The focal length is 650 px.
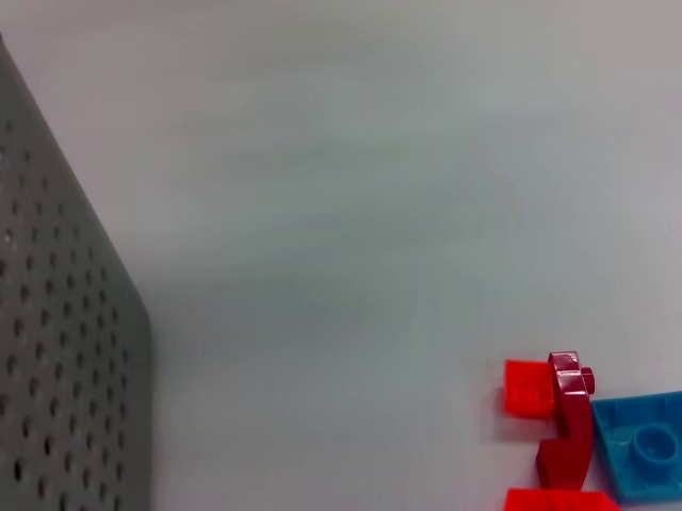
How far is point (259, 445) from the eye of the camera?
233mm

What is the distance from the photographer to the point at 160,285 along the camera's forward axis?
0.939 feet

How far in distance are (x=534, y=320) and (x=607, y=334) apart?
0.026 m

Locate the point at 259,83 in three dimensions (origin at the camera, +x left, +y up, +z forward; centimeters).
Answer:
(4.3, 10.1, 37.3)

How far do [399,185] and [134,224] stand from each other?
0.128 metres

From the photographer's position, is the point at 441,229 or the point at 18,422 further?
the point at 441,229

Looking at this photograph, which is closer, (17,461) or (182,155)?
(17,461)

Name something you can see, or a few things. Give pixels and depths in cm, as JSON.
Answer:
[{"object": "dark red arch", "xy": [567, 431], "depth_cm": 20.9}, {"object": "blue plate", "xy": [642, 445], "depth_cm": 20.8}]

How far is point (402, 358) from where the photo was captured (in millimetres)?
247

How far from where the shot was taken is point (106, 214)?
320 millimetres

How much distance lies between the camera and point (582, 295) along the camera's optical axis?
253 mm

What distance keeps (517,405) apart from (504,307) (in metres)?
0.046

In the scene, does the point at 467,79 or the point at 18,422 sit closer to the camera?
the point at 18,422

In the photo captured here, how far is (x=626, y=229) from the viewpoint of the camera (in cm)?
27.1

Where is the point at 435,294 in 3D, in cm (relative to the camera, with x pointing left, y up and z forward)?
(-4.1, -1.4, 26.3)

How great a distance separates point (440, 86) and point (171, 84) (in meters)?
0.157

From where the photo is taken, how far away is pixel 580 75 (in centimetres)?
33.7

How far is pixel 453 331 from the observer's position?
251 millimetres
